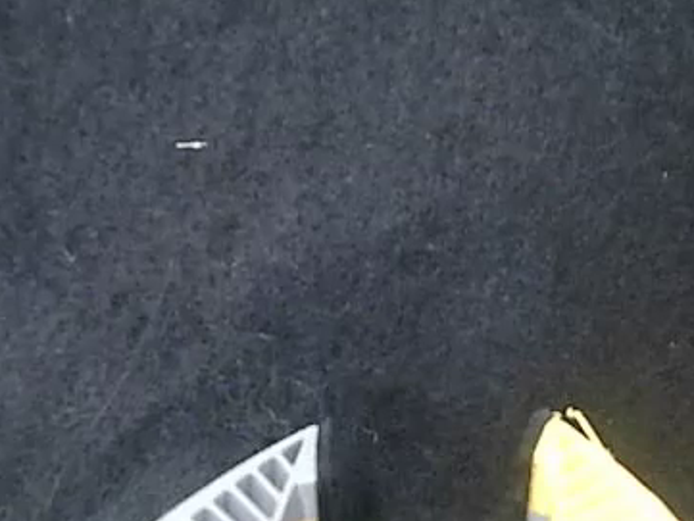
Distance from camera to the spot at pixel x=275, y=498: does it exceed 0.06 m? Yes.
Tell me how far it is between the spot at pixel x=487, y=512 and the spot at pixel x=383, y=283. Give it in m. Approx. 0.040 m.
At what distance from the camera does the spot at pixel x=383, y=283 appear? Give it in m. Approx. 0.139 m.
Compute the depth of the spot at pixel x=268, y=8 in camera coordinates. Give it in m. Approx. 0.141 m.
